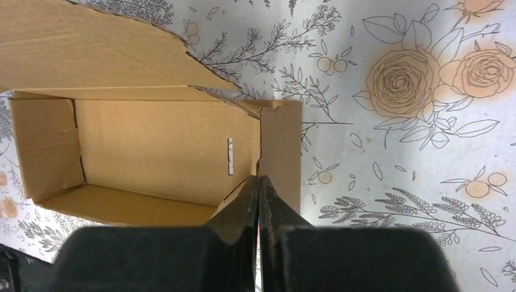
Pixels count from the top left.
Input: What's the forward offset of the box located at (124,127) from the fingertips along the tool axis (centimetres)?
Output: ~8.8 centimetres
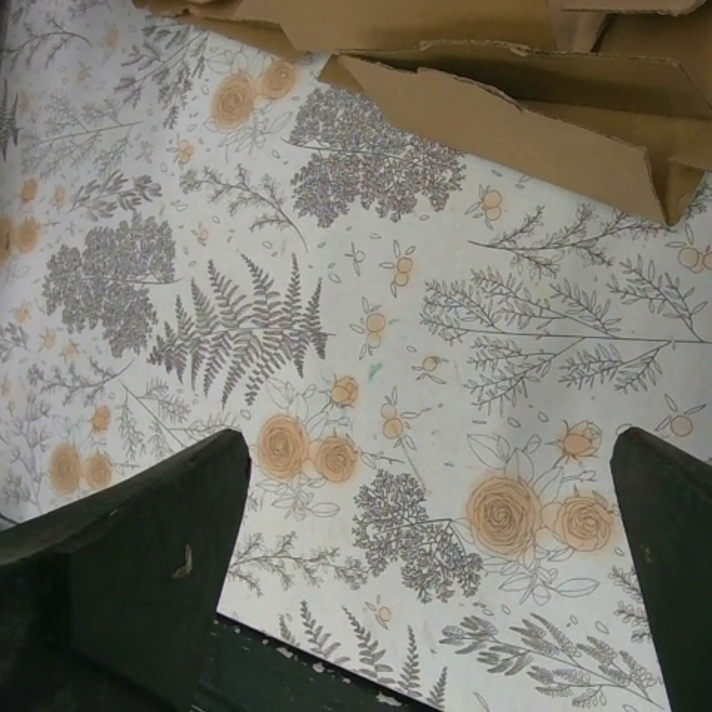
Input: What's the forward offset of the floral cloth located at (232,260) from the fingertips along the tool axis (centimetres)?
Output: ~24.3 centimetres
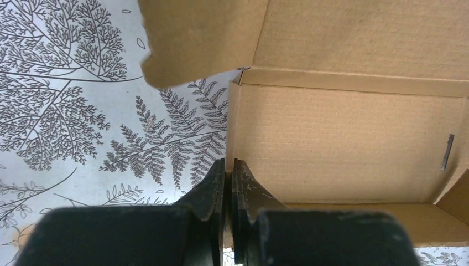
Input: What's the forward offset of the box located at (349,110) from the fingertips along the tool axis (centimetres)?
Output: ~4.2 centimetres
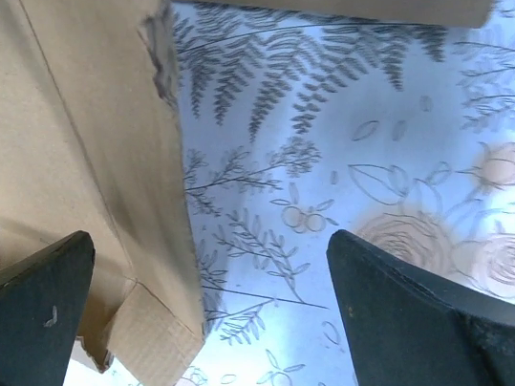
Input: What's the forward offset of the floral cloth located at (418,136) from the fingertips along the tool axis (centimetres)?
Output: ~4.7 centimetres
